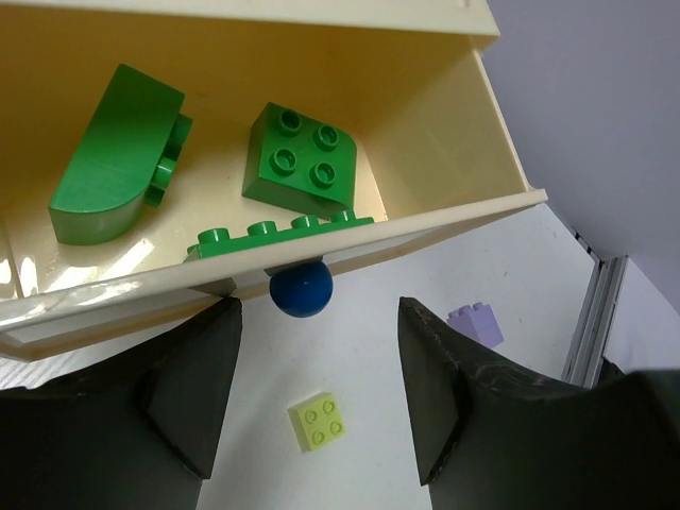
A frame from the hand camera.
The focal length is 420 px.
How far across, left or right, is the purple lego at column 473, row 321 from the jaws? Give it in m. 0.138 m right
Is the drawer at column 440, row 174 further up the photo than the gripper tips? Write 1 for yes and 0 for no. 1
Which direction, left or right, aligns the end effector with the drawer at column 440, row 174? Right
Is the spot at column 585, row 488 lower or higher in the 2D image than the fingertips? Lower
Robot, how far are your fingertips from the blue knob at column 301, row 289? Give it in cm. Approx. 2.8 cm
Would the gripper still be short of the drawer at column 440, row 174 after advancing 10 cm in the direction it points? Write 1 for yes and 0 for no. 0
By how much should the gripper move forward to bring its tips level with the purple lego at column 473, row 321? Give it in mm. Approx. 123 mm
